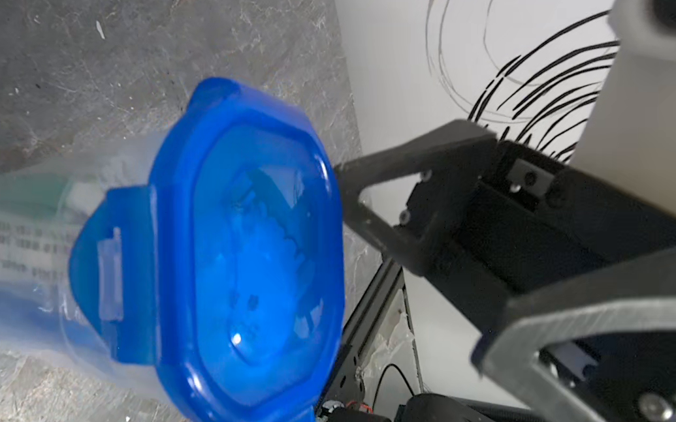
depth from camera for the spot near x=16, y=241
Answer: About 12.4 cm
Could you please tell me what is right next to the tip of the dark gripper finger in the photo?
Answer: the container's lid
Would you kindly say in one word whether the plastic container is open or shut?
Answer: shut
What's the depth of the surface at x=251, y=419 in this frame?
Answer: About 10.1 cm
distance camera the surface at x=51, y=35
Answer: About 20.1 cm
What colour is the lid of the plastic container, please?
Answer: bright blue
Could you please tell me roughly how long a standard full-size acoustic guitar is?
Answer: about one metre
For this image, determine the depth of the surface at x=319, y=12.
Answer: About 47.6 cm
